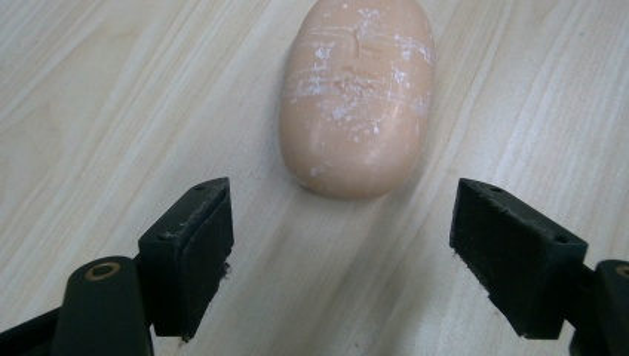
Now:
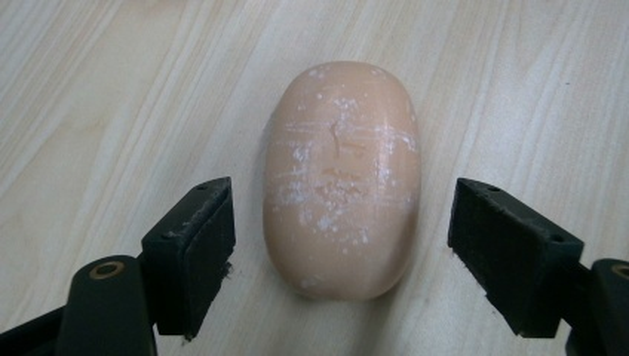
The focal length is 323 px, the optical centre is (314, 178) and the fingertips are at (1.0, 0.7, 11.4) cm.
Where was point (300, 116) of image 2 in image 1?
[325, 22]
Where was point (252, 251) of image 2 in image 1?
[265, 156]
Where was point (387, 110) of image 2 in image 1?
[408, 23]
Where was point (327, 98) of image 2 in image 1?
[352, 8]
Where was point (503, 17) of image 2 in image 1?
out of view
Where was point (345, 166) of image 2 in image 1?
[363, 65]
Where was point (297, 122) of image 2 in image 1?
[322, 26]
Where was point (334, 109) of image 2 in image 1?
[358, 16]
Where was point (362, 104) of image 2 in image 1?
[384, 15]
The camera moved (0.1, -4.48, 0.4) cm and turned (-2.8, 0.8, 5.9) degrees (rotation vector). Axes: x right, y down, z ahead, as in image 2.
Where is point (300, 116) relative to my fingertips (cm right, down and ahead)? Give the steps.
In image 1: (325, 22)
Lens distortion: small
Corrected for the turn = (325, 22) rotated by (2.8, -0.8, -5.9) degrees = (303, 2)
Shift in y = 2 - 116 = -114 px
Pixels from centre = 2 - 178 = -176 px
Depth = (focal length * move down - pixels from centre * move ahead) / shift = (323 * (-4.48) - (-176) * 0.4) / (-114) = (-1447.04 - (-70.4)) / (-114) = -1376.64 / (-114) = 12.1 cm
Right of the camera = (x - centre x) * depth / focal length = (300 - 314) * 12.1 / 323 = -0.5 cm
Down from the camera = (y - centre y) * depth / focal length = (116 - 178) * 12.1 / 323 = -2.3 cm
Offset = (right, down, depth) - fingertips = (-0.5, -2.3, 12.1) - (1.0, 0.7, 11.4) = (-1.5, -3.0, 0.7) cm
Would closing now pinch that exact spot? no
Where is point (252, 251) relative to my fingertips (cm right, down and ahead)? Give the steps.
In image 1: (265, 156)
Lens distortion: small
Corrected for the turn = (265, 156) rotated by (2.8, -0.8, -5.9) degrees = (257, 145)
Shift in y = 145 - 251 = -106 px
Pixels from centre = 145 - 178 = -33 px
Depth = (focal length * move down - pixels from centre * move ahead) / shift = (323 * (-4.48) - (-33) * 0.4) / (-106) = (-1447.04 - (-13.2)) / (-106) = -1433.84 / (-106) = 13.5 cm
Right of the camera = (x - centre x) * depth / focal length = (252 - 314) * 13.5 / 323 = -2.6 cm
Down from the camera = (y - centre y) * depth / focal length = (251 - 178) * 13.5 / 323 = 3.1 cm
Offset = (right, down, depth) - fingertips = (-2.6, 3.1, 13.5) - (1.0, 0.7, 11.4) = (-3.6, 2.4, 2.1) cm
Would closing now pinch that exact spot? no
